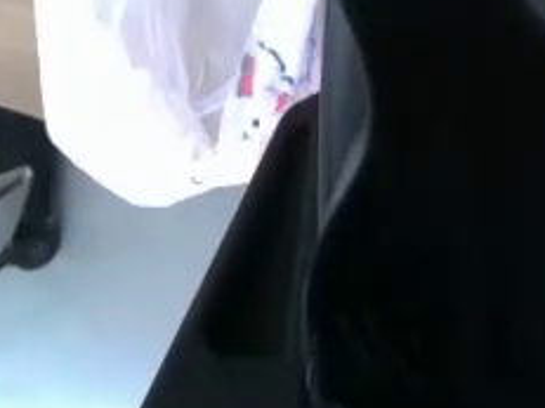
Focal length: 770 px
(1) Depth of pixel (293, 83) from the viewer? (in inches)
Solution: approximately 16.0 in
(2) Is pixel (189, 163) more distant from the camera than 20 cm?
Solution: yes
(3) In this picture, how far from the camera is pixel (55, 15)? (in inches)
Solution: approximately 19.4 in
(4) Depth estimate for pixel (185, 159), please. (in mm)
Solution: approximately 506 mm
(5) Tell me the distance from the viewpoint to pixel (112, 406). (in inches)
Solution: approximately 79.6 in
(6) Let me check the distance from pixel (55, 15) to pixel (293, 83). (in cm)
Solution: approximately 17.7 cm
